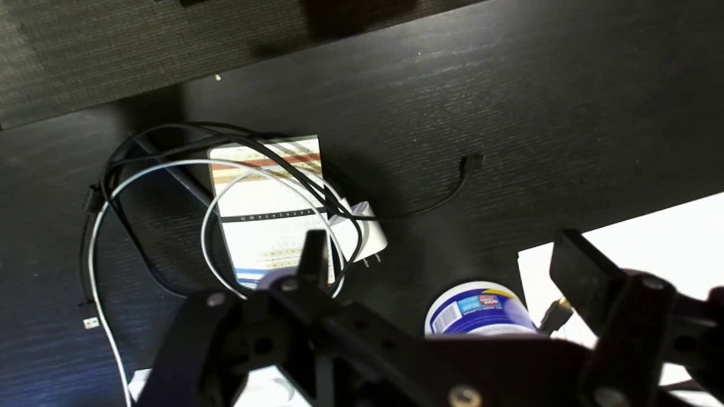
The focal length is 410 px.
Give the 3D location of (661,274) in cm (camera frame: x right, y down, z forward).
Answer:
(30.5, 7.1, 42.7)

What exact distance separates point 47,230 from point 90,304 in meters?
0.086

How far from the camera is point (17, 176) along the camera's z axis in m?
0.379

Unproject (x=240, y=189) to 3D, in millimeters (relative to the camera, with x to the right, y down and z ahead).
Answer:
(-113, -14, 378)

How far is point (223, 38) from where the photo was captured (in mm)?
1041

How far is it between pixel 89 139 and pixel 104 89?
85.8 cm

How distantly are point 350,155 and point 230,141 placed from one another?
0.352 ft

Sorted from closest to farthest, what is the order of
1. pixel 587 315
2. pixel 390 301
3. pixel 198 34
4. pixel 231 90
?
pixel 587 315 → pixel 231 90 → pixel 390 301 → pixel 198 34

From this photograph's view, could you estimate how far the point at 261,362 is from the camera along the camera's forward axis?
116 millimetres

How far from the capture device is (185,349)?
0.293 feet

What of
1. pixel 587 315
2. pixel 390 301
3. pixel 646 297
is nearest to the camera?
pixel 646 297

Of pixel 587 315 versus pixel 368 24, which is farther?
pixel 368 24

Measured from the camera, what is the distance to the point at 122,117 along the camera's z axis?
36.4 centimetres

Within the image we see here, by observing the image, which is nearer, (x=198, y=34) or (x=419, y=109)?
(x=419, y=109)

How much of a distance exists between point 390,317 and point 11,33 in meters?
1.193

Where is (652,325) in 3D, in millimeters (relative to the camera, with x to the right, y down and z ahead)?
(63, 27, 91)

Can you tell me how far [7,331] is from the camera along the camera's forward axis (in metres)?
0.433

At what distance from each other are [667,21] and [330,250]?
35.4cm

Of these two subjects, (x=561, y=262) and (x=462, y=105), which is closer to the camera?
(x=561, y=262)

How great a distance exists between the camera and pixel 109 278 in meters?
0.416

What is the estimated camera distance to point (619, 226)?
0.408 m

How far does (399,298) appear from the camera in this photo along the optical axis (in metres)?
0.433

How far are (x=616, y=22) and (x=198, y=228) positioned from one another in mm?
414
